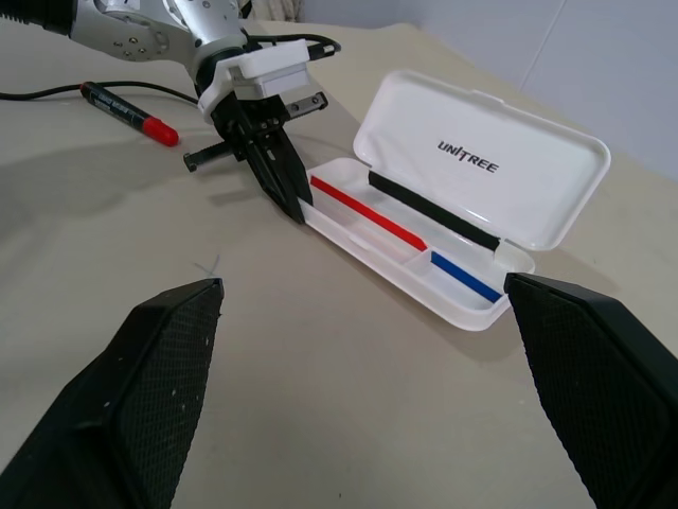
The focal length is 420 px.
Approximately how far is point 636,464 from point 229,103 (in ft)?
0.980

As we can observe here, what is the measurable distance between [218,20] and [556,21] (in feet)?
1.705

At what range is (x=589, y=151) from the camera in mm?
257

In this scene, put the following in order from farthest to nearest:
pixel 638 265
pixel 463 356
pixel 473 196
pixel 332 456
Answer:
1. pixel 638 265
2. pixel 473 196
3. pixel 463 356
4. pixel 332 456

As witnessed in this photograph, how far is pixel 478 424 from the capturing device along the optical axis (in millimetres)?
220

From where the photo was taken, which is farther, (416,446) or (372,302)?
(372,302)

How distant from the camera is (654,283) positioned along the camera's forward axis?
34.9 centimetres

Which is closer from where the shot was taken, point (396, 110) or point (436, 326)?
point (436, 326)

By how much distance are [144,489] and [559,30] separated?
2.397ft

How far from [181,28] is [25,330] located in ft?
0.742

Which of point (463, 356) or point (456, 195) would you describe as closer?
point (463, 356)

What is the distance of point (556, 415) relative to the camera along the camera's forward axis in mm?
80

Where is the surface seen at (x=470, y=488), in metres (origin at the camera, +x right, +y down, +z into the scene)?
(0.065, 0.111, 0.195)

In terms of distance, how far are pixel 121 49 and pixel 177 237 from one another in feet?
0.500

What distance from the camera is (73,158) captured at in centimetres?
31.1

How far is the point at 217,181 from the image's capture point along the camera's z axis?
0.326m

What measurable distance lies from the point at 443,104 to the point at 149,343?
0.970ft

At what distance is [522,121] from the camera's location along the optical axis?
278 millimetres

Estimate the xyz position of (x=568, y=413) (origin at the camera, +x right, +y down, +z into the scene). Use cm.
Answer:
(4.3, 2.9, 7.6)

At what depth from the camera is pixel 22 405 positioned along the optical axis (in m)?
0.183

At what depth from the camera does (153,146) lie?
0.342m

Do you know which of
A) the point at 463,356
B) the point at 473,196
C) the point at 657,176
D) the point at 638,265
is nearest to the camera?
the point at 463,356

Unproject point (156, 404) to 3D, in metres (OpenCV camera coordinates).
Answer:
(-0.029, 0.024, 0.067)
